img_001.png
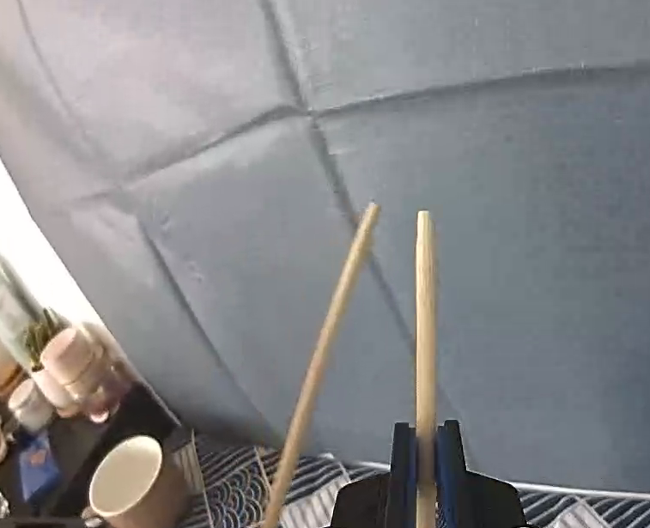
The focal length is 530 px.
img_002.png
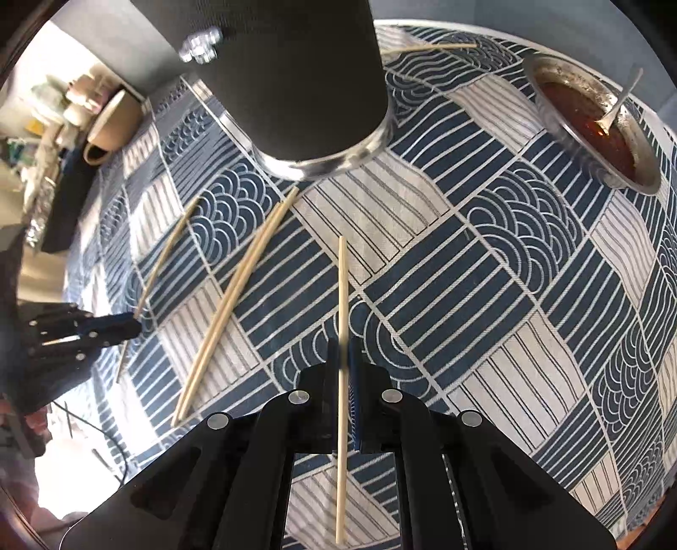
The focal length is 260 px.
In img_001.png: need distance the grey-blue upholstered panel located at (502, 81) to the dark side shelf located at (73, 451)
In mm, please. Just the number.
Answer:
584
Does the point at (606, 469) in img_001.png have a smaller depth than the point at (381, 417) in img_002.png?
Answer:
No
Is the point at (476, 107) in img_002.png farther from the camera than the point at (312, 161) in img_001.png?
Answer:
No
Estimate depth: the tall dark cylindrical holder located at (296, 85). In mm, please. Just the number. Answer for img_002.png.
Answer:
96
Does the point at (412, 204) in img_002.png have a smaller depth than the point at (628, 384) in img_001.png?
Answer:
Yes
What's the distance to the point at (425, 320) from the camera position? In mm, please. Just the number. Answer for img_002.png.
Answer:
132
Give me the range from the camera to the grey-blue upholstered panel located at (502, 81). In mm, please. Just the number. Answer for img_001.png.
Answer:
193
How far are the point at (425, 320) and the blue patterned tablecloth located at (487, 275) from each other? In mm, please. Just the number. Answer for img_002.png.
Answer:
44
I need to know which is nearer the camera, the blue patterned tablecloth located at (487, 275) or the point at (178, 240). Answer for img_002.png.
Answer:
blue patterned tablecloth located at (487, 275)
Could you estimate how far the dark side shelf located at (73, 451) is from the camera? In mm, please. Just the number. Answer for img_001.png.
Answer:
544
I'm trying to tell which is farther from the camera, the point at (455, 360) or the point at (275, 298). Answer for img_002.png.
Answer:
point at (275, 298)
